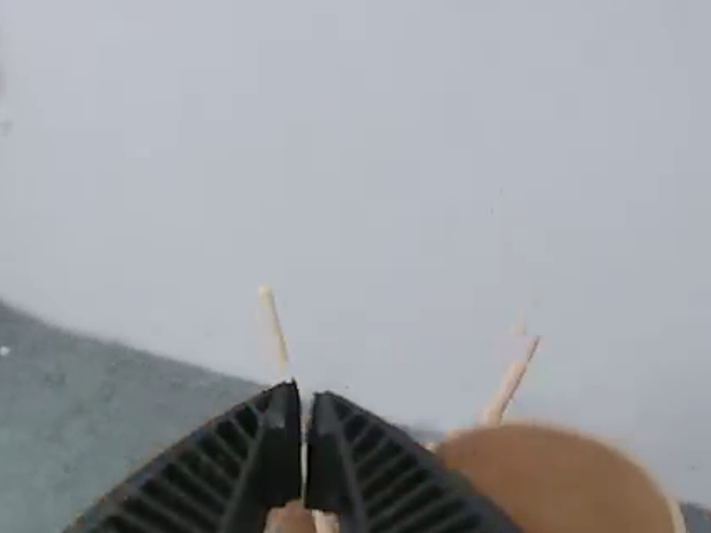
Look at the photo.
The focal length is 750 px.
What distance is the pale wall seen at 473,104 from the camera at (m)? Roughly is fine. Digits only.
0.38
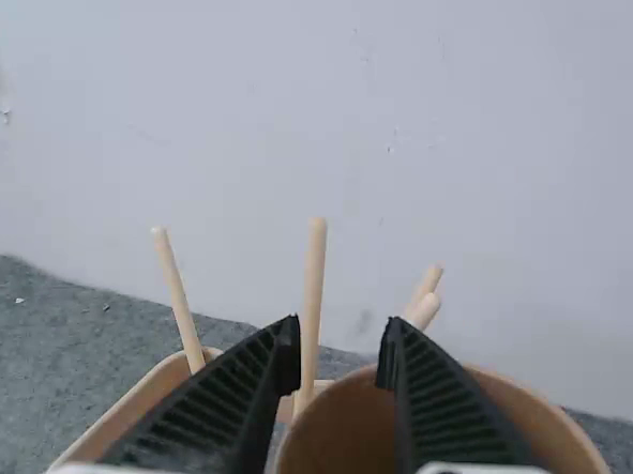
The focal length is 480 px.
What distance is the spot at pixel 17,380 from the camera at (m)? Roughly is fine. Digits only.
0.40
